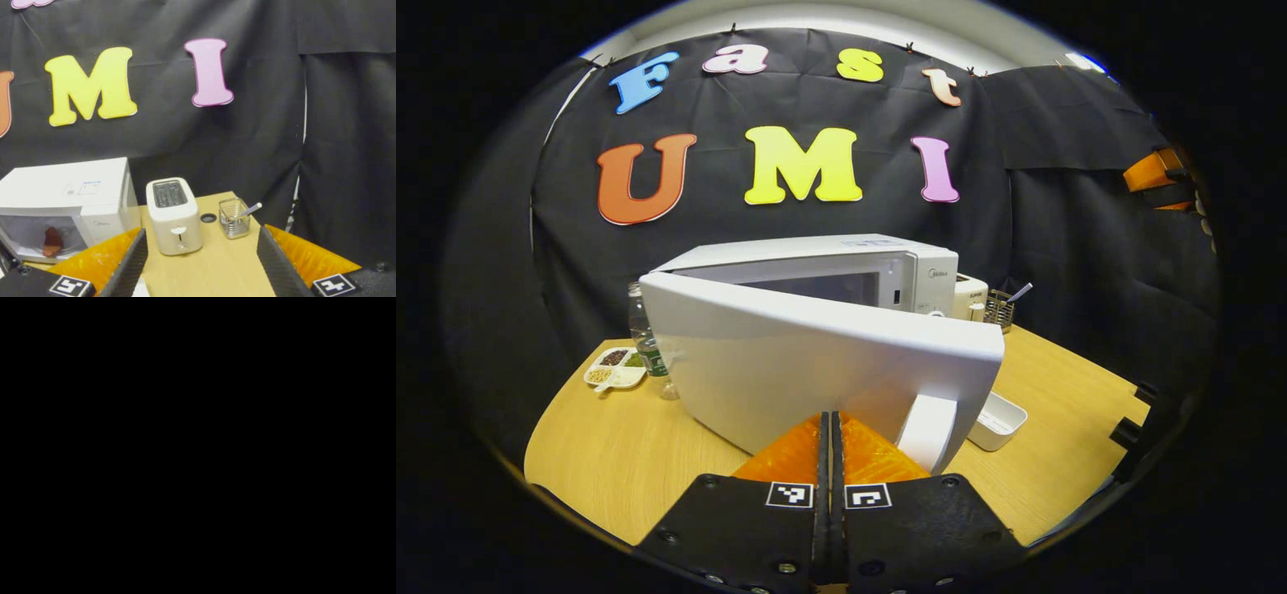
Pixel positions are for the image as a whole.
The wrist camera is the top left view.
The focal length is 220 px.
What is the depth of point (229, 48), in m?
0.821
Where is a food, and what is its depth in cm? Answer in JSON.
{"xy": [52, 241], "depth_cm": 49.3}
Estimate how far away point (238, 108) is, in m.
0.906
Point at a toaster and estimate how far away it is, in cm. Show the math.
Location: (173, 216)
Edges: (150, 221), (198, 211)
Size in pixels = √((198 - 150)² + (221 - 211)²) = 49 px
Real size ≈ 11.9 cm
Distance from the camera = focal length · real size / size in pixels = 220 · 11.9 / 49 = 53.4 cm
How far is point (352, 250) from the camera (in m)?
0.672
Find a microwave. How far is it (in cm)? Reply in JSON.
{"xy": [60, 210], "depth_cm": 39.1}
